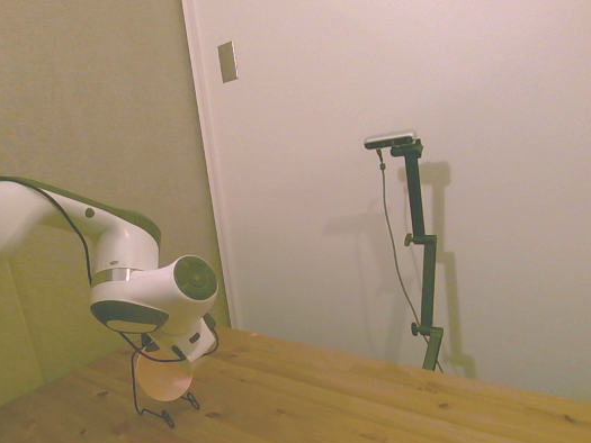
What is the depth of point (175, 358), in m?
0.784
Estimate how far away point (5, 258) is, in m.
0.483
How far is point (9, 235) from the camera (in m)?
0.472
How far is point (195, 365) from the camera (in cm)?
75.4
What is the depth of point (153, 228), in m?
0.668
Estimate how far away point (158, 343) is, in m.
0.797
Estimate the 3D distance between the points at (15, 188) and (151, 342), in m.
0.411
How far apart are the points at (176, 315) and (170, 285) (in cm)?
5.7
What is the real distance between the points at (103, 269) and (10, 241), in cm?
15.5
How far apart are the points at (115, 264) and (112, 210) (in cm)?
8.0
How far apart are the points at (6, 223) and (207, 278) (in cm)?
26.1
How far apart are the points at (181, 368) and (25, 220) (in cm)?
39.5
